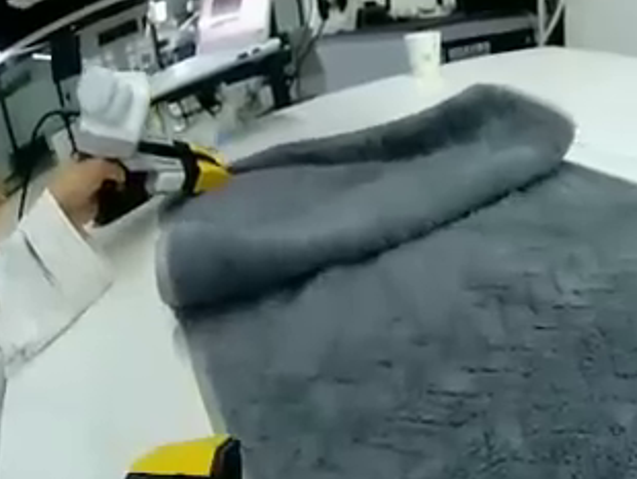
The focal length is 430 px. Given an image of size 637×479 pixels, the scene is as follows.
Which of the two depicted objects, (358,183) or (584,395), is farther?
(358,183)

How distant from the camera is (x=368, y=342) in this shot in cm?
21.5

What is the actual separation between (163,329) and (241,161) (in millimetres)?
282

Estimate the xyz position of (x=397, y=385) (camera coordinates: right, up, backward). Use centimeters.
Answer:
(3.3, -6.5, -18.5)

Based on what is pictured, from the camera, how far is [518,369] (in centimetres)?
17.0

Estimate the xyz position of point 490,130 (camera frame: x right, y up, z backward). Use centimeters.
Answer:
(14.2, 9.5, -34.1)

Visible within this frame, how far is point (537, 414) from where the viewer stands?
0.483 ft

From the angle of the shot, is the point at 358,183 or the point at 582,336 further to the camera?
the point at 358,183

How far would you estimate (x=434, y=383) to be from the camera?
18.0 cm

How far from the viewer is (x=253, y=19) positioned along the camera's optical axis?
605mm

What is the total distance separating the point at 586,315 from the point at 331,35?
3146mm

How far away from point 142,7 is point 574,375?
6.749 metres

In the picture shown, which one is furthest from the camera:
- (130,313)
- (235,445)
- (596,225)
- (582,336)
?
(130,313)

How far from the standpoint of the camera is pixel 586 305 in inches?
7.33

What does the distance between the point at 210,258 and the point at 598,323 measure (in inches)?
8.36

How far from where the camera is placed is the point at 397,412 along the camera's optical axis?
17.2 cm

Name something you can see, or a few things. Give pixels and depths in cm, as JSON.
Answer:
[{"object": "grey towel", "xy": [570, 356], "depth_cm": 16.5}]

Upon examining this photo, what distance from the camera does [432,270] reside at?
25.0 cm
